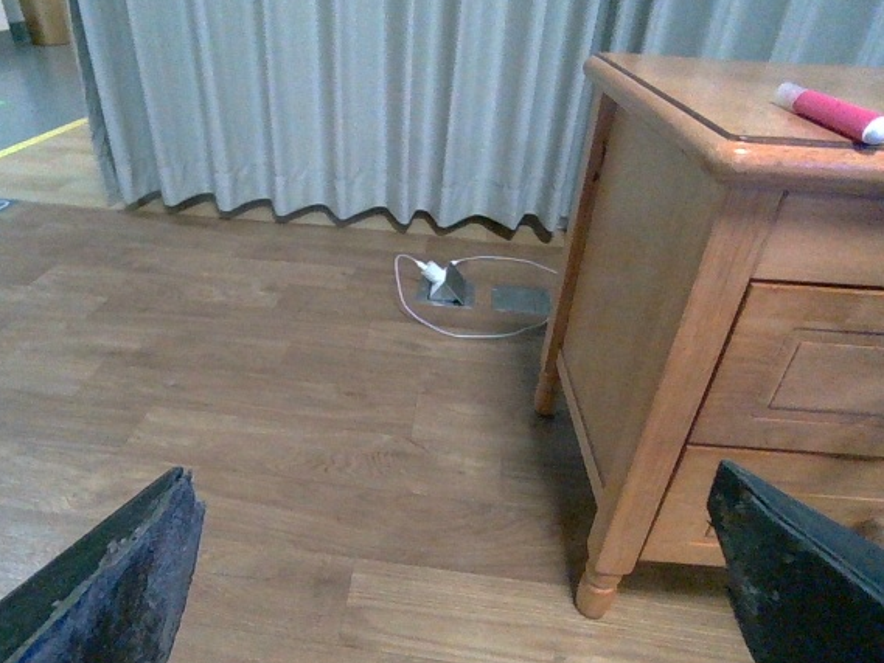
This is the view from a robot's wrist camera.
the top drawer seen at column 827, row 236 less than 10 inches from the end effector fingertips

nope

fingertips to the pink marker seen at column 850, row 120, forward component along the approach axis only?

12.8 inches or so.

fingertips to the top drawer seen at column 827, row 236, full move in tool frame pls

Go 11.1 inches right, 2.4 inches down and 12.4 inches forward.

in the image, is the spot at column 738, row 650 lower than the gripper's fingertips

Yep.

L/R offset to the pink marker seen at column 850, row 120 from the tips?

10.9 inches right, approximately.

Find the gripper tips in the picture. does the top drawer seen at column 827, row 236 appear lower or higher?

In the picture, the top drawer seen at column 827, row 236 appears higher than the gripper tips.

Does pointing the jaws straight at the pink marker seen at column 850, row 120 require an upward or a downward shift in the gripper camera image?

Up from the camera's view.

